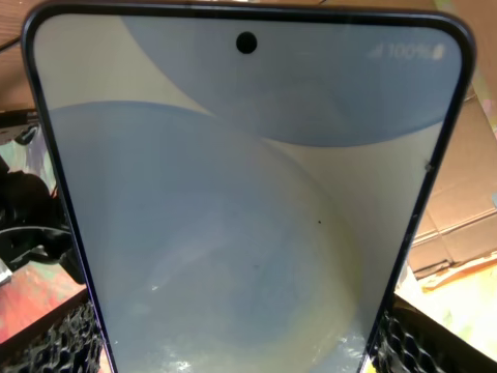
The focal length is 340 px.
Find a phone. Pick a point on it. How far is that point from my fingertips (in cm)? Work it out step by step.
Where the fingertips would meet: pixel (240, 306), depth ≈ 9.5 cm
Phone: pixel (249, 122), depth ≈ 6.3 cm
Forward = object depth - fingertip depth = 6.3 - 9.5 = -3.2 cm
Right of the fingertips ≈ 0.2 cm
Down from the fingertips ≈ -4.6 cm
Straight-line distance = √(forward² + right² + down²) = √((-3.2)² + 0.2² + (-4.6)²) = 5.6 cm
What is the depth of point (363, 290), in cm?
7.9
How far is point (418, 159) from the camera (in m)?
0.06
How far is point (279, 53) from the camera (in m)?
0.06
